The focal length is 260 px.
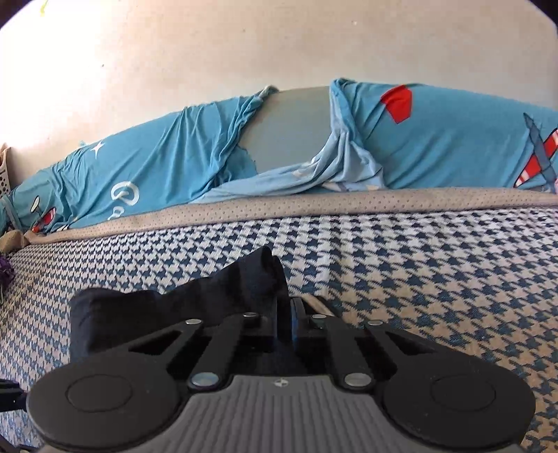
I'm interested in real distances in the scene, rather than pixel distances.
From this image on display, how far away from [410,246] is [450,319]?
100 mm

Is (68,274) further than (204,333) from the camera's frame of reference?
Yes

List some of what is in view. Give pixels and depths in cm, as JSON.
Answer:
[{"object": "blue printed sheet", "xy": [453, 139], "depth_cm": 30.4}]

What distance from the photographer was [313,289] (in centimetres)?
23.2

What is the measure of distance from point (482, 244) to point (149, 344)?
1.040ft

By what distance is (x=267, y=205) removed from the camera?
0.351 m

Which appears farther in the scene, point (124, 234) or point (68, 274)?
point (124, 234)

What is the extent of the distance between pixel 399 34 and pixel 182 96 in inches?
16.35

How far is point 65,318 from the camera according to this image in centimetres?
25.1

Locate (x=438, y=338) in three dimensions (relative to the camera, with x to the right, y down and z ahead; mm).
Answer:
(122, 74, 165)

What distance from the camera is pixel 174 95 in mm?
415

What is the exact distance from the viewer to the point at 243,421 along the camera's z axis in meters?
0.044

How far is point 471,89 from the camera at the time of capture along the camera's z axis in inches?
12.74

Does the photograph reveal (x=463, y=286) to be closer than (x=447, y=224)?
Yes

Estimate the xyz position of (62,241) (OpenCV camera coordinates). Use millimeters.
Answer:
(-507, -2, 451)

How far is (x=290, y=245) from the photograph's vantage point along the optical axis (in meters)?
0.293

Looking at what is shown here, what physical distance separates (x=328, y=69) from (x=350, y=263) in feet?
1.093

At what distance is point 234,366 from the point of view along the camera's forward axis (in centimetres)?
6.7
